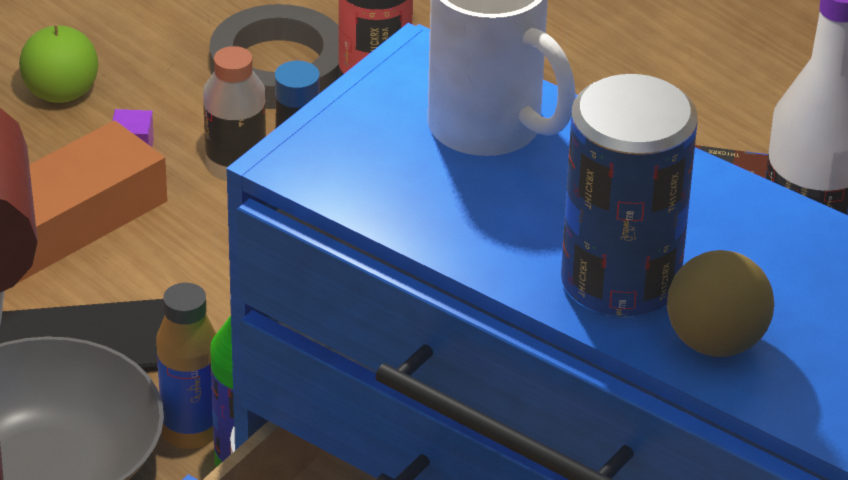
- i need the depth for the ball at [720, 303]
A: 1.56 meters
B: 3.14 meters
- A
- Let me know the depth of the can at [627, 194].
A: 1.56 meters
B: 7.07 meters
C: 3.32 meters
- A
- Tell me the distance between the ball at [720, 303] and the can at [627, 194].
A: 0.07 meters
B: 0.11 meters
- A
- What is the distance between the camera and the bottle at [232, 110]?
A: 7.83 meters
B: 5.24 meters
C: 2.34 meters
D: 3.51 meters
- C
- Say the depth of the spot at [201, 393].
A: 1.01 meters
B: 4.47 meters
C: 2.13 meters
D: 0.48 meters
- C
